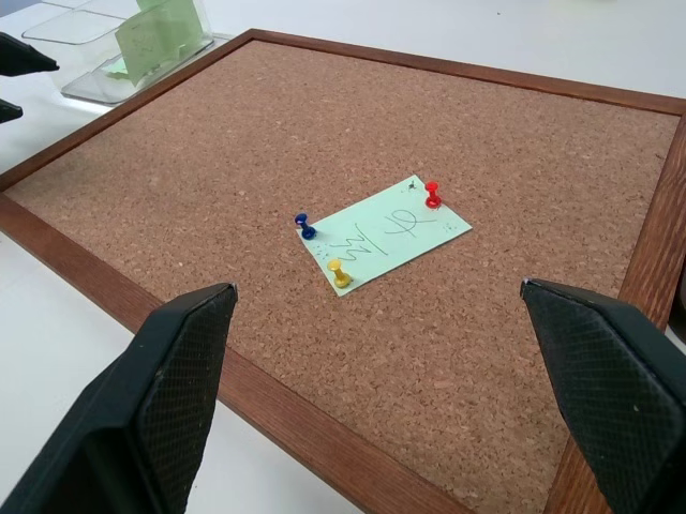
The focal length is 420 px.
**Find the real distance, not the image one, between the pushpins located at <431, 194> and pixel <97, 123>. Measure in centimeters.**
27.1 centimeters.

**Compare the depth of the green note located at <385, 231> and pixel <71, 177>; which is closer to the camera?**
The green note located at <385, 231>.

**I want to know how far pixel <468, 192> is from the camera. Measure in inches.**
9.0 inches.

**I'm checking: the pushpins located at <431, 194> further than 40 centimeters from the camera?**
No.

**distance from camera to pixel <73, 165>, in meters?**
0.296 meters.

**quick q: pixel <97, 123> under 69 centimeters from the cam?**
Yes.

